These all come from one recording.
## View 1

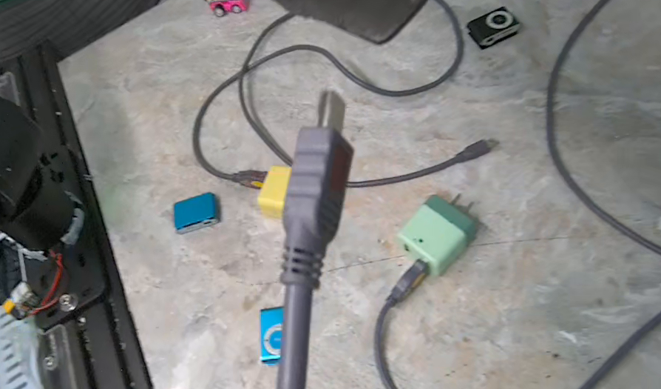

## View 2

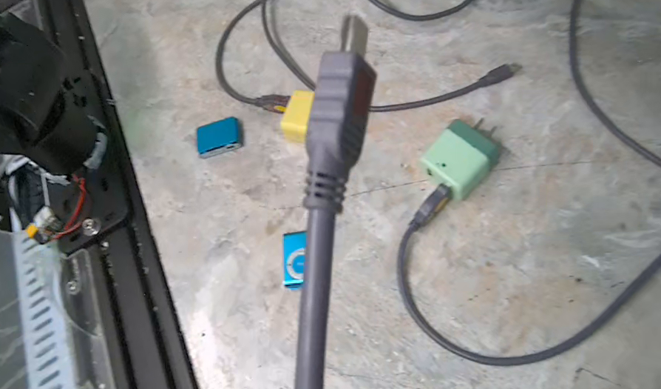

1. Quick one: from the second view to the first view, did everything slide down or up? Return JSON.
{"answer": "down"}
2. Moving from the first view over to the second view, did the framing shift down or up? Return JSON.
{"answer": "down"}
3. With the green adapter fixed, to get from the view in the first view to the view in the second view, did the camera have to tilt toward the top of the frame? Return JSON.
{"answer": "no"}
